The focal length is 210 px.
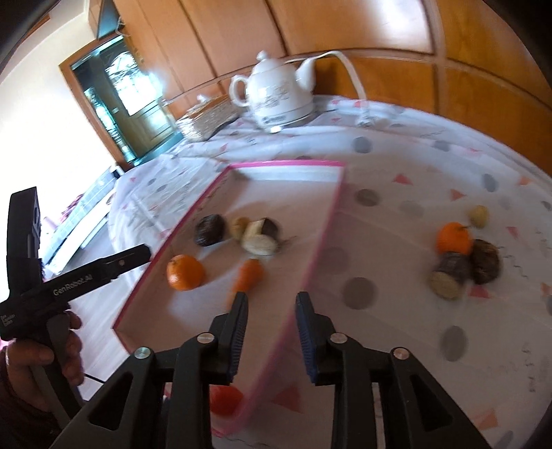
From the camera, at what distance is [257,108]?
1.359 feet

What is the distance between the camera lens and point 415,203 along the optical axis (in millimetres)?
206

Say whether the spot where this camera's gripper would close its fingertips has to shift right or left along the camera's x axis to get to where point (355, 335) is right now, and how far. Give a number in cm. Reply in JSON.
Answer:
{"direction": "right", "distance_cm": 6.6}

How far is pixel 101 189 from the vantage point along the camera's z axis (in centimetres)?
163.3

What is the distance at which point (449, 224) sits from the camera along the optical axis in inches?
5.85

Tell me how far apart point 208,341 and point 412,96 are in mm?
507

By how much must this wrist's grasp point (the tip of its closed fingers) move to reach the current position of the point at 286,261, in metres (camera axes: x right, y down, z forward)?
(0.014, -0.017, 0.078)

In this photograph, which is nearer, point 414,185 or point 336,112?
point 414,185

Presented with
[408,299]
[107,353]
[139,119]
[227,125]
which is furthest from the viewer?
[139,119]

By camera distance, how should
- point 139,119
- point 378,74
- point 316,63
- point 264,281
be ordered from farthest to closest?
point 139,119, point 316,63, point 378,74, point 264,281

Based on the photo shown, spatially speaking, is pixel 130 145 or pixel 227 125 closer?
pixel 227 125

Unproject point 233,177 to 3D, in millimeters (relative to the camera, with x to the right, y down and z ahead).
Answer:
(-62, -103, 331)

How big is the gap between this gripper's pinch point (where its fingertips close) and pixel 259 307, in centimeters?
6.2

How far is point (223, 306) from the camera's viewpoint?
7.78 inches

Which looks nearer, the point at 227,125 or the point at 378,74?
the point at 378,74

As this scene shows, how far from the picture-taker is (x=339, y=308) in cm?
16.5

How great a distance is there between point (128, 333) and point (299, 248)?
0.753 ft

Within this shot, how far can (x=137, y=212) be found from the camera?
41.6 centimetres

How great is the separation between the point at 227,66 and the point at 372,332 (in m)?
0.845

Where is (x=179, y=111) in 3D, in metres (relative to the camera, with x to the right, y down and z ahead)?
(-0.571, -0.810, 1.052)

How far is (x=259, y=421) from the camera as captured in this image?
122mm

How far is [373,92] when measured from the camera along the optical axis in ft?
1.134

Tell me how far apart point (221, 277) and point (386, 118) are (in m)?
0.438

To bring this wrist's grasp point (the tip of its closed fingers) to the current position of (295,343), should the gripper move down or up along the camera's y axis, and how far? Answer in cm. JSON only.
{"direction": "down", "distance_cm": 4.6}

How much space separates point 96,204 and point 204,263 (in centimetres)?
230.8

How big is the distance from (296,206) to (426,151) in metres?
0.223

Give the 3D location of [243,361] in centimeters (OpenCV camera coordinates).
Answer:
(-2.4, 10.1, 15.7)
